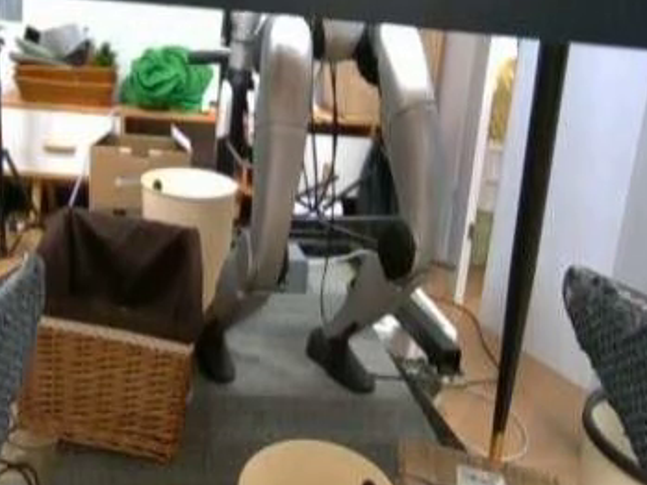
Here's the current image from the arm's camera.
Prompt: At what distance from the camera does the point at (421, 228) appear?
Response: 122.9 cm.

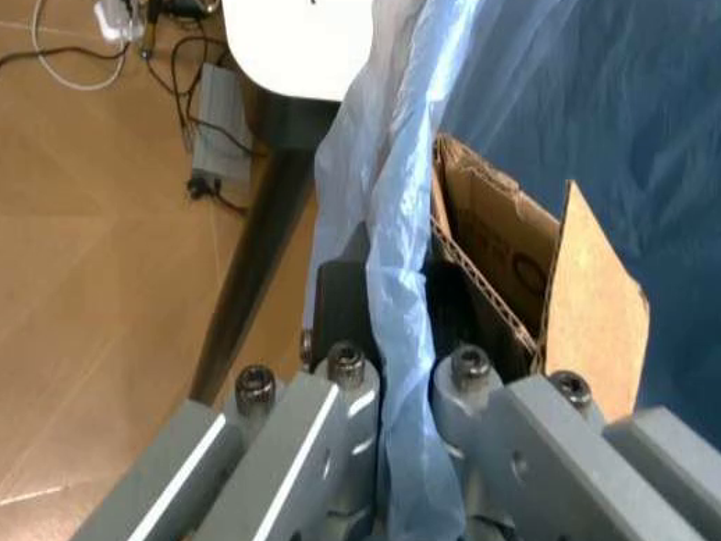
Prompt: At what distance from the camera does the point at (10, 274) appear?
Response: 80.7 cm.

